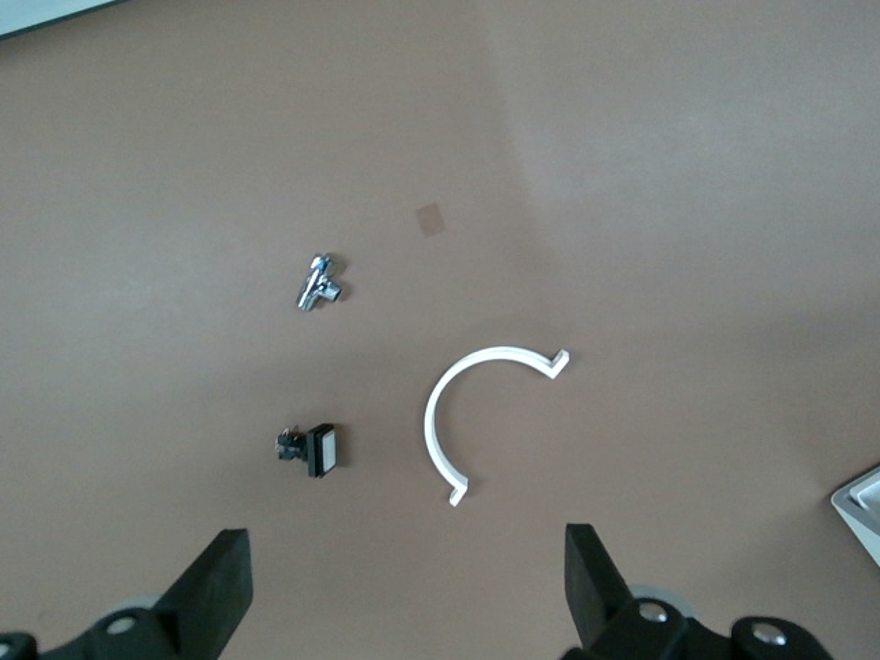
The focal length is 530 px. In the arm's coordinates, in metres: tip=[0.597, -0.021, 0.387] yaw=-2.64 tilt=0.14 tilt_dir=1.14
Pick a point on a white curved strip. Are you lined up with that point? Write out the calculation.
White curved strip: at (440, 391)
Where the gripper would land: (476, 332)
Gap right in the image ≈ -0.037 m
Gap up in the image ≈ -0.059 m
Image right, in the arm's axes = (cos(yaw), sin(yaw)) = (cos(-2.64), sin(-2.64)) = (-0.877, -0.481)
Image up, in the arm's axes = (-sin(yaw), cos(yaw)) = (0.481, -0.877)
Move = gap right × image right + gap up × image up = -0.037 × (-0.877, -0.481) + (-0.059) × (0.481, -0.877) = (0.004, 0.070) m
New position = tip + move = (0.597, -0.021) + (0.004, 0.070) = (0.601, 0.049) m
Length of the move = √(0.004² + 0.070²) = 0.070 m
Lined up (within 0.02 m)? 0.070 ≥ 0.02, so no
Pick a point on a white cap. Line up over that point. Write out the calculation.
White cap: at (314, 448)
Where the gripper would land: (476, 332)
Gap right in the image ≈ -0.167 m
Gap up in the image ≈ -0.116 m
Image right, in the arm's axes = (cos(yaw), sin(yaw)) = (cos(-2.64), sin(-2.64)) = (-0.877, -0.481)
Image up, in the arm's axes = (-sin(yaw), cos(yaw)) = (0.481, -0.877)
Move = gap right × image right + gap up × image up = -0.167 × (-0.877, -0.481) + (-0.116) × (0.481, -0.877) = (0.091, 0.182) m
New position = tip + move = (0.597, -0.021) + (0.091, 0.182) = (0.688, 0.161) m
Length of the move = √(0.091² + 0.182²) = 0.203 m
Lined up already (within 0.02 m)? 0.203 ≥ 0.02, so no
